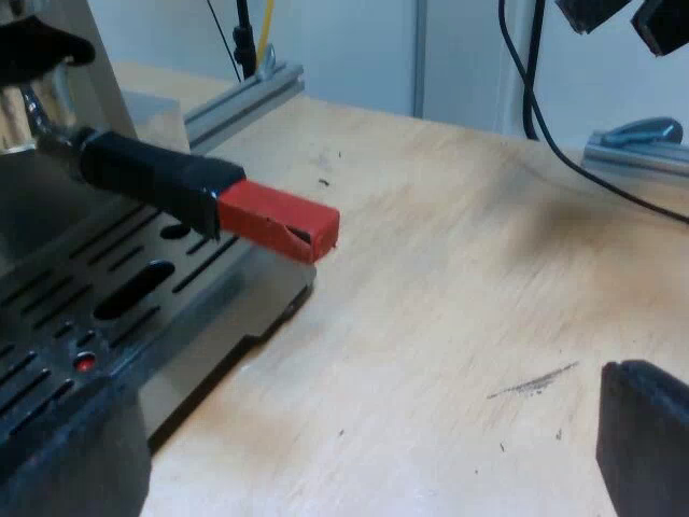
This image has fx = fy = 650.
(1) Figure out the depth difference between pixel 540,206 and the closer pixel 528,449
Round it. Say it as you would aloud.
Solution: Twenty centimetres
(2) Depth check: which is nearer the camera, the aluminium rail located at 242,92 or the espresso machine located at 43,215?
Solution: The espresso machine
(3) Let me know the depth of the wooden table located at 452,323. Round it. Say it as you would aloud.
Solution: Forty-three centimetres
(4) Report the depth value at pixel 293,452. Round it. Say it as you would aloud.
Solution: Thirty-five centimetres
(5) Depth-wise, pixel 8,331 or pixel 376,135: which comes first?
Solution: Pixel 8,331
